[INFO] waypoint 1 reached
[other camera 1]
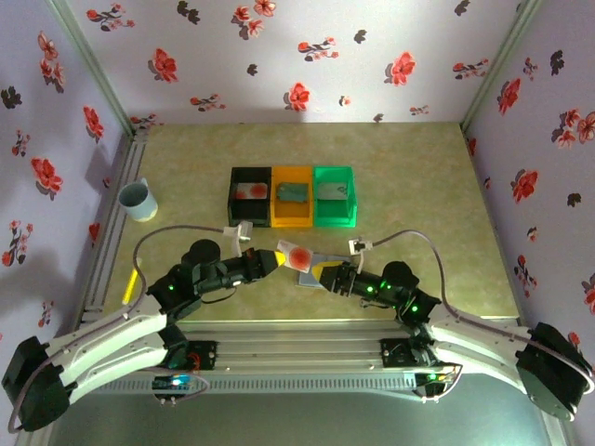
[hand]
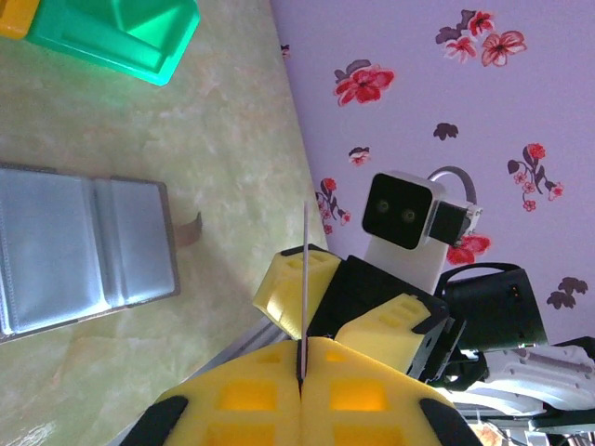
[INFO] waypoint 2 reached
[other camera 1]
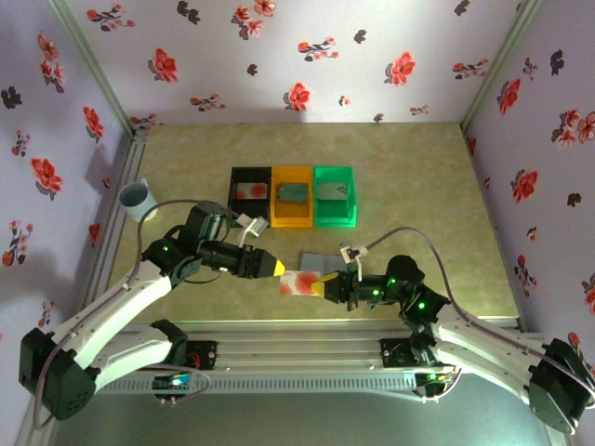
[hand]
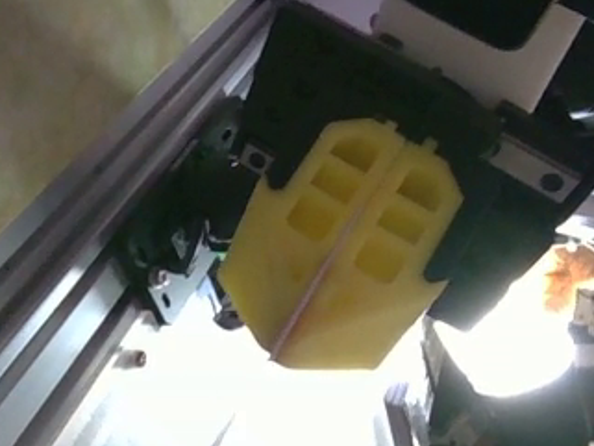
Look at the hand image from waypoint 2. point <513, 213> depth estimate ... 22 cm
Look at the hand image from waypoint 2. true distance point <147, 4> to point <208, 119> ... 10 cm
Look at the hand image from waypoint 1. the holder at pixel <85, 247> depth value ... 25 cm
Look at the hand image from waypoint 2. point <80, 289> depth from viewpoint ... 39 cm
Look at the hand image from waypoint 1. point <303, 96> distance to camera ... 75 cm
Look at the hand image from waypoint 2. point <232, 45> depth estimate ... 61 cm
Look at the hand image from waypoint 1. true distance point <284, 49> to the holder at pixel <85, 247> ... 64 cm
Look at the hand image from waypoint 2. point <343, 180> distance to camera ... 18 cm
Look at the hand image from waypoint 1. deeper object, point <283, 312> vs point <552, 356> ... point <552, 356>
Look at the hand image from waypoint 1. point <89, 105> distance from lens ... 28 cm
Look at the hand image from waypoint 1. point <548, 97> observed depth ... 61 cm
